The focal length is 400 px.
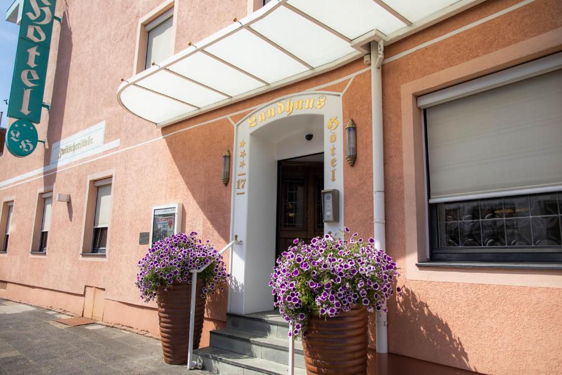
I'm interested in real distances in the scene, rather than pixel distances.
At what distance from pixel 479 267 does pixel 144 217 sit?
5.68 m

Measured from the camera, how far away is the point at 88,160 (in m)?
9.13

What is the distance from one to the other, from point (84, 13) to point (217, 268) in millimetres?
8867

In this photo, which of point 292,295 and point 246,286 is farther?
point 246,286

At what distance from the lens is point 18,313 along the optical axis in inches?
354

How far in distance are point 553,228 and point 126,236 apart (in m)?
6.64

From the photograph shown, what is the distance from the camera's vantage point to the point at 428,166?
3.97m

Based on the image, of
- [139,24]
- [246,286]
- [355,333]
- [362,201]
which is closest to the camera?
[355,333]

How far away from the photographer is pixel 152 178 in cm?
723

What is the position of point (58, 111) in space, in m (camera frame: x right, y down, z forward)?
(-5.90, -2.03, 10.73)

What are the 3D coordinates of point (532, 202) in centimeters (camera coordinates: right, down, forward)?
(206, 12, 331)

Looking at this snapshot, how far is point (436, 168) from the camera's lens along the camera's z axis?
392 centimetres

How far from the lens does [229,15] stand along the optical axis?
20.5 feet

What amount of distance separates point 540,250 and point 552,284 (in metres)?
0.31

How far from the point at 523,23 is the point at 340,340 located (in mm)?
3013

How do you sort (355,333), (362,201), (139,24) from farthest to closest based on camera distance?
(139,24) → (362,201) → (355,333)

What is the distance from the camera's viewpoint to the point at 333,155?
15.1 ft

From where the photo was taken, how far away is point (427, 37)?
13.0 feet

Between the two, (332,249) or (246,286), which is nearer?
(332,249)

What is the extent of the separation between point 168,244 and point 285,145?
217cm

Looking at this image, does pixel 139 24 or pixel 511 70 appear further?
pixel 139 24

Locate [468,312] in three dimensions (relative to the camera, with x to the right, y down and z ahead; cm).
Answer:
(155, 103, 333)

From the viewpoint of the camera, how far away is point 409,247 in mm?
3770
